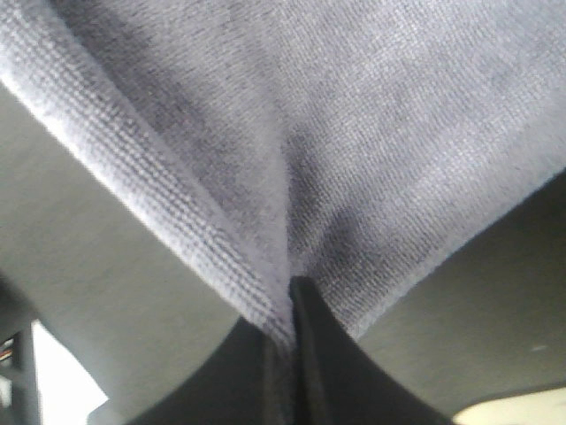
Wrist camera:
**For the log: distance between point (468,280) and point (375,359) in millimeters? Format: JSON**
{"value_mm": 63}

**Please identify which of point (484,302) and point (19,198) is nearest the camera. Format: JSON**
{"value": "point (484,302)"}

**Could you tell me how far apart point (256,374) and point (370,338) really are in millimeters? Format: JSON**
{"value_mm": 154}

**Compute the depth of point (256,374) in camera coordinates. Answer in millimeters. Format: JSON**
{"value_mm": 73}

**what's the real distance point (19,198) to point (484,302)
Answer in millimeters. Format: JSON**
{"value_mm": 245}

**Point (95,252) vs point (370,338): is the first one farther from the camera? Format: JSON**
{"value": true}

